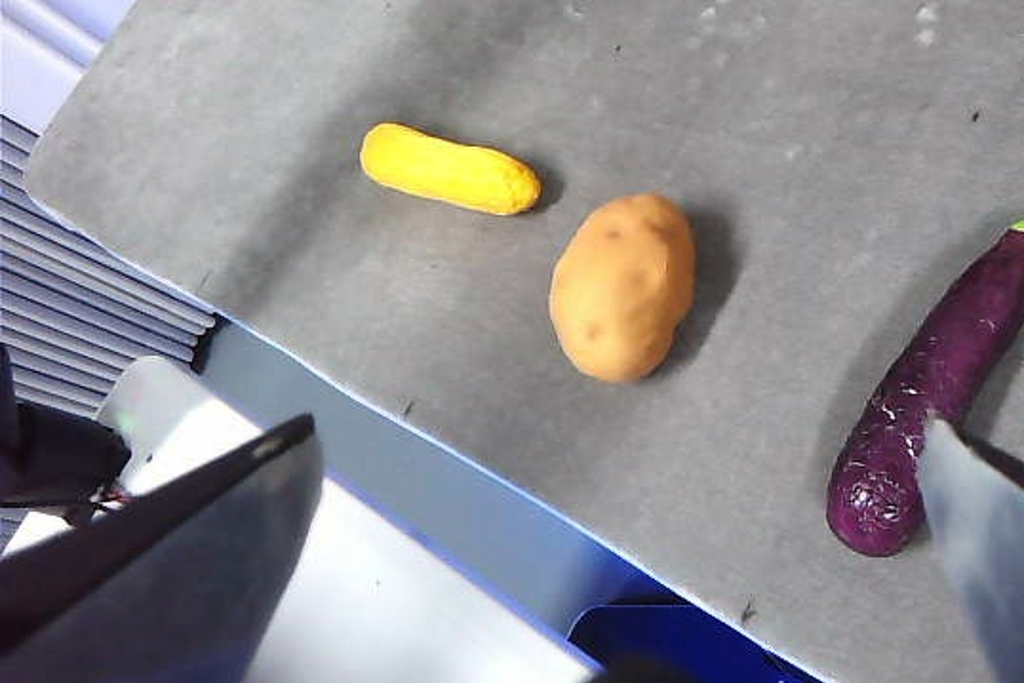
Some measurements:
### To line the tan potato up vertically with the yellow corn cob in the picture, must the tan potato slide to the left?
(A) no
(B) yes
(B) yes

### Looking from the camera, on which side of the yellow corn cob would you find the tan potato, left or right?
(A) left
(B) right
(B) right

